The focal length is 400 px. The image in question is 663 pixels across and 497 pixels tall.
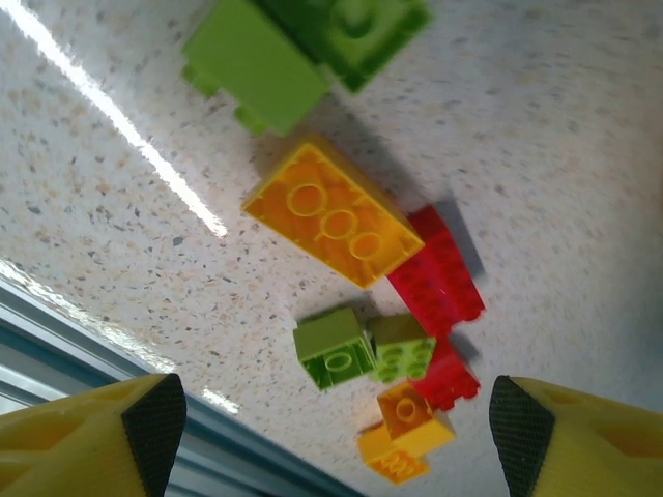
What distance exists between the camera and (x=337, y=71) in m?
0.117

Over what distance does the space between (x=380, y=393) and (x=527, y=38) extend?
0.707ft

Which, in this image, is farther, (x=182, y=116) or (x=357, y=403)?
(x=357, y=403)

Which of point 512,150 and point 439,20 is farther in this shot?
point 512,150

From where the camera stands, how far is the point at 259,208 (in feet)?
0.430

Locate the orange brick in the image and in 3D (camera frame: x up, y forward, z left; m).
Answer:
(332,228), at (0.007, 0.145, 0.000)

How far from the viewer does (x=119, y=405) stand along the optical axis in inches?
2.85

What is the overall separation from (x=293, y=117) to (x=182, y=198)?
0.063m

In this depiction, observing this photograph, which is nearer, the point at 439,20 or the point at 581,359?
the point at 439,20

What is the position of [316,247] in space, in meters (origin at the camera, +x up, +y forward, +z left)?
(0.000, 0.147, 0.005)

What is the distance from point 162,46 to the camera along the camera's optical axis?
115 millimetres

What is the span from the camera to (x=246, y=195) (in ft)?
0.497

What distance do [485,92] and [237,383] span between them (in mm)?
189

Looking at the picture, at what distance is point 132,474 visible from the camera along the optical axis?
0.071 metres

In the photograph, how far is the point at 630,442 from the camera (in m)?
0.068

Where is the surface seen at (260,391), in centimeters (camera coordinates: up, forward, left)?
(-8.4, 23.5, 4.1)

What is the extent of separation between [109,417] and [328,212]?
0.090m

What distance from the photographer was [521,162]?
169 mm
